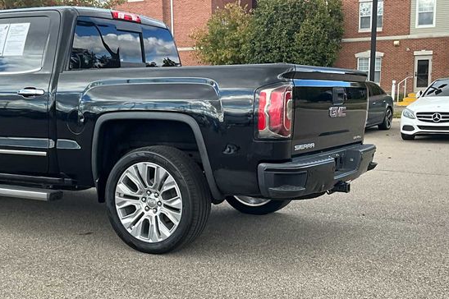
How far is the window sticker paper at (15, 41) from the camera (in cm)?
543.4
